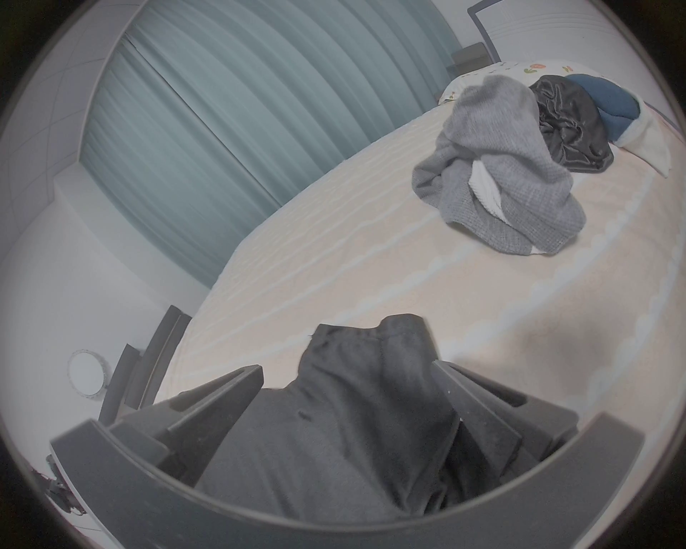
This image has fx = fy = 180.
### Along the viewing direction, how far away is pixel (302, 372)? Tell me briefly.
16.3 cm from the camera.

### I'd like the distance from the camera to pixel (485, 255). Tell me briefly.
14.1 cm, roughly.

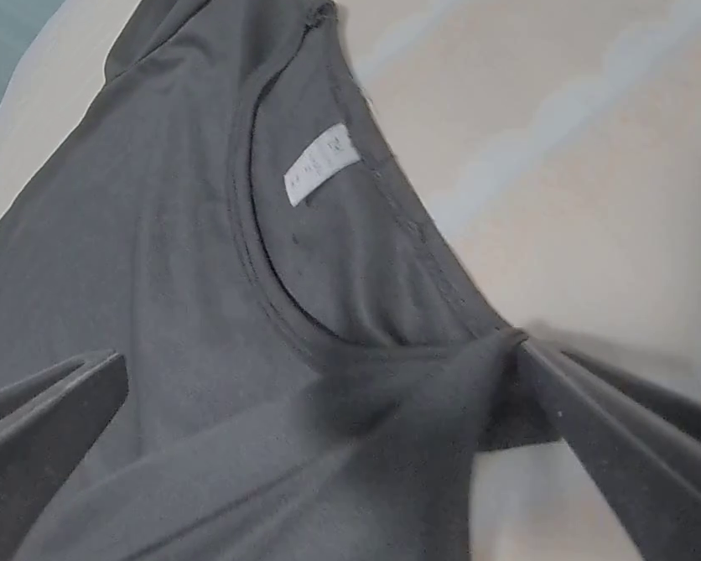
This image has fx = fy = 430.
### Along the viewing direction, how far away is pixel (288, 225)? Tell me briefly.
16.2 cm from the camera.

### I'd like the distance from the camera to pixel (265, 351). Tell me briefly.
15.2 cm, roughly.

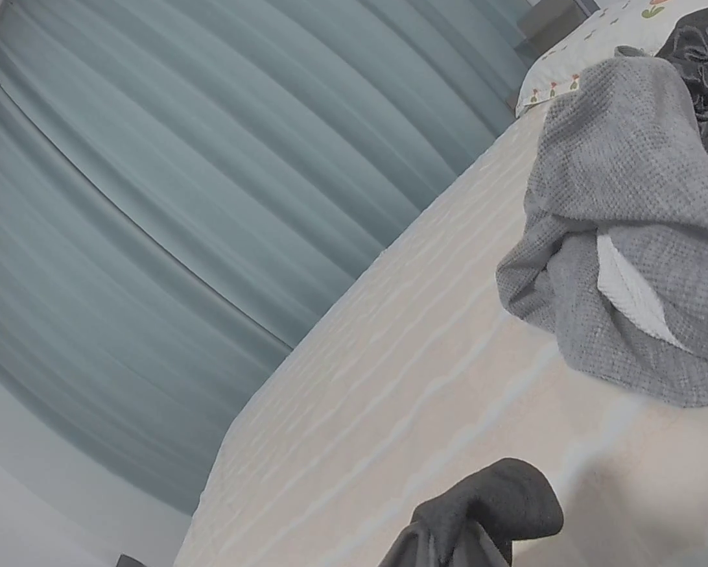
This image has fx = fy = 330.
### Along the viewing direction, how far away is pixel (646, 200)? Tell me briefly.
11.2 cm from the camera.

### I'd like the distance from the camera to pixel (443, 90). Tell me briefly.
116.0 cm, roughly.

